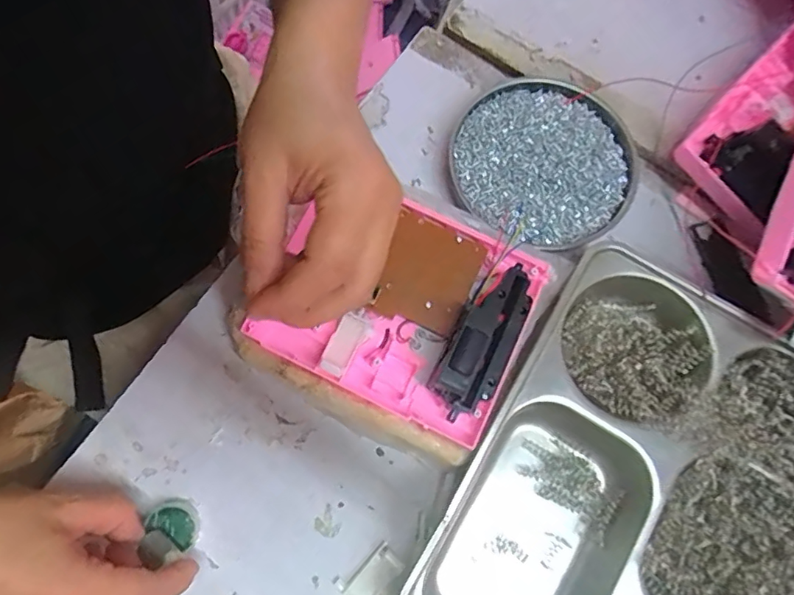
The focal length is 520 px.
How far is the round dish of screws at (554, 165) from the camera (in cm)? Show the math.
Opposite edges: (447, 161), (637, 161)
Actual size ≈ 14.0 cm
Size in the image = 637 - 447 = 190 px
Distance = focal length · actual size / size in the image = 520 · 14.0 / 190 = 38.3 cm
